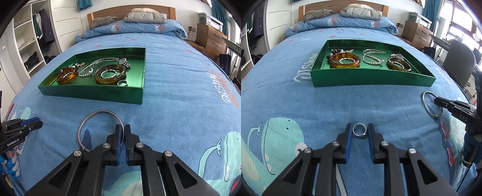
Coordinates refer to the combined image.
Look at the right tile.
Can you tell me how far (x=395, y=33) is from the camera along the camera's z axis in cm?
102.8

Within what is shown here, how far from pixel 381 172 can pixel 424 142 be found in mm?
85

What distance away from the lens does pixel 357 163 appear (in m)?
0.095

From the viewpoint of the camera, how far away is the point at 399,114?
0.458ft

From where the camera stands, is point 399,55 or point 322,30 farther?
point 322,30

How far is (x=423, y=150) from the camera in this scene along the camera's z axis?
0.342ft

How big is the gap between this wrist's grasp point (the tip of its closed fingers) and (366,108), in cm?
2.8

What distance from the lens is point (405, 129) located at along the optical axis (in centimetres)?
12.4

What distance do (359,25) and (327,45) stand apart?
38.53 inches

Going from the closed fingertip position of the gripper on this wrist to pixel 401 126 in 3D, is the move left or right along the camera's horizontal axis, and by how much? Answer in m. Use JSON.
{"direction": "right", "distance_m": 0.064}

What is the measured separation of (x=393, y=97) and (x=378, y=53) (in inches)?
7.81

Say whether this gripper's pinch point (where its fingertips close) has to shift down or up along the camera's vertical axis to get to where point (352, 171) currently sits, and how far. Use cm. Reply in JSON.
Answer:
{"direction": "down", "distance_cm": 5.0}

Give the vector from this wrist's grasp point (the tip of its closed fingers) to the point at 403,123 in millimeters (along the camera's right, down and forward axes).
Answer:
(68, -1, 0)

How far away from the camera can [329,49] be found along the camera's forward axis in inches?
10.63

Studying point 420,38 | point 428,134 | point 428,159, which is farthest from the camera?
point 420,38

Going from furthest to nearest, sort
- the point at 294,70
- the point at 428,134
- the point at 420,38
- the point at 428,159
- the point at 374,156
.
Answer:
the point at 420,38 > the point at 294,70 > the point at 428,134 > the point at 428,159 > the point at 374,156

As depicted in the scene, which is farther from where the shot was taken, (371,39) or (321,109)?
(371,39)

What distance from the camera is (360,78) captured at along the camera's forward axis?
158 mm

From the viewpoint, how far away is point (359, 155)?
101 mm

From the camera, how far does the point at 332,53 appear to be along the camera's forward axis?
0.205 meters

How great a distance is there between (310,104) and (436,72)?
506mm

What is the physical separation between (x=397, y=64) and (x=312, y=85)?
9.37 inches

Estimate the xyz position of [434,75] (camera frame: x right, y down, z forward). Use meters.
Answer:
(0.207, -0.073, 0.190)

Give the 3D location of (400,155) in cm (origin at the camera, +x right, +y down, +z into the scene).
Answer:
(3.5, 4.7, 6.5)

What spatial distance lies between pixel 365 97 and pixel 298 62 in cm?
22.5

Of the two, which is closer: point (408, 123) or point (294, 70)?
point (408, 123)

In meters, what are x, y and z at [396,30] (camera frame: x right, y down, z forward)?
(0.535, -1.037, 0.987)
